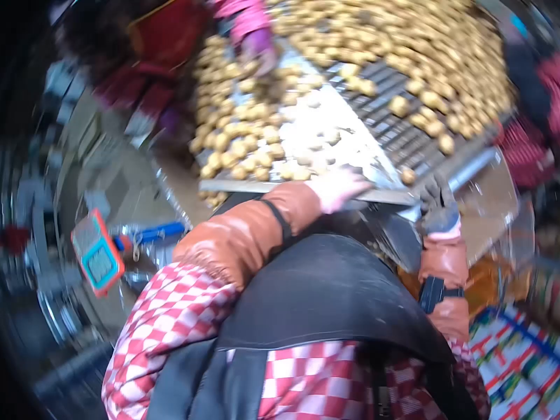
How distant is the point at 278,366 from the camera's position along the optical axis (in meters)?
0.126

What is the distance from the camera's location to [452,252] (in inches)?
11.95

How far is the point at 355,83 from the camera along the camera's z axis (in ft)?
1.587

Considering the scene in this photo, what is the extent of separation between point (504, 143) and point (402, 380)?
92.0 cm

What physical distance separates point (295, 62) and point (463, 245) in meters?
0.648

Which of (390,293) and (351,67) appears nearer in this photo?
(390,293)

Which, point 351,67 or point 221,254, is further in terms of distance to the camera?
point 351,67

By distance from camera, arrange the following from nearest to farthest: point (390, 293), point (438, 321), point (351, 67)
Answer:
1. point (390, 293)
2. point (438, 321)
3. point (351, 67)

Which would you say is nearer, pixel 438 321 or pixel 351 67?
pixel 438 321

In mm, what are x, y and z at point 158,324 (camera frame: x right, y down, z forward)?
(-104, 92, 138)

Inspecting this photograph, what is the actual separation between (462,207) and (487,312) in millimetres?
1318

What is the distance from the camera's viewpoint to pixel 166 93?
22.11 inches

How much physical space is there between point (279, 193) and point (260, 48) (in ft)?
1.133

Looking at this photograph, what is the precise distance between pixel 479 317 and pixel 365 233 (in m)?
1.268

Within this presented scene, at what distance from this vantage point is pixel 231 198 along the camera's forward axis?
69.3 centimetres

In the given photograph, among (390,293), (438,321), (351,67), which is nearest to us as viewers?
(390,293)

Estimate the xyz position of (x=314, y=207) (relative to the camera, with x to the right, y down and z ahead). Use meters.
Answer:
(0.068, -0.006, 0.424)

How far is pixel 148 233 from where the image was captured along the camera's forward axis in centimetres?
76.9

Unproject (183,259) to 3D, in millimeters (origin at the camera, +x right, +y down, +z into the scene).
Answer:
(-127, 63, 255)

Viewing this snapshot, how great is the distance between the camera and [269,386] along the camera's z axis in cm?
11.1

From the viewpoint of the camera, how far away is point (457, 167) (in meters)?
0.437

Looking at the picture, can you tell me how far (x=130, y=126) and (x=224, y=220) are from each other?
5.357ft

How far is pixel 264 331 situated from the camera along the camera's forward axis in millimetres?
155
